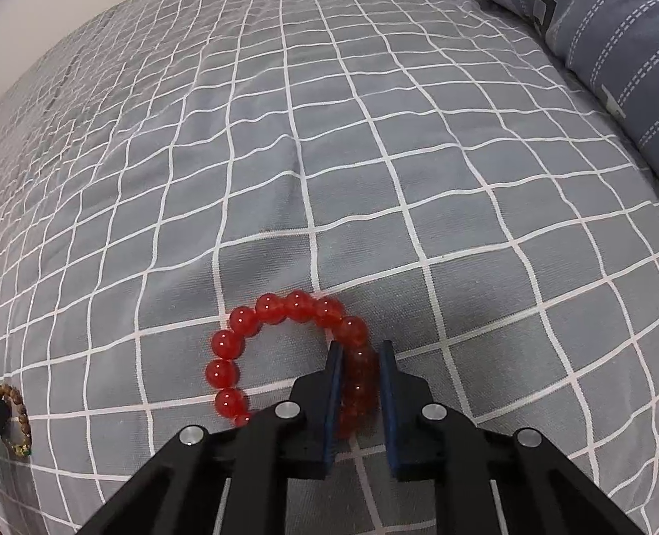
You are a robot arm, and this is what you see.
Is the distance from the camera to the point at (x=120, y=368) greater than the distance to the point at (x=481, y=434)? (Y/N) Y
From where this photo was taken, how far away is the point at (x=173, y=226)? 169 mm
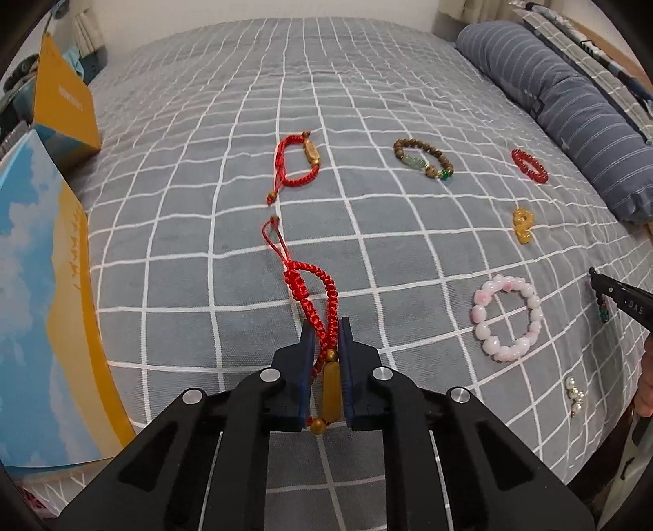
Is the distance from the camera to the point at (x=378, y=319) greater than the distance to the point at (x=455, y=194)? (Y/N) N
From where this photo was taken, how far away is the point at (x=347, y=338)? 98 mm
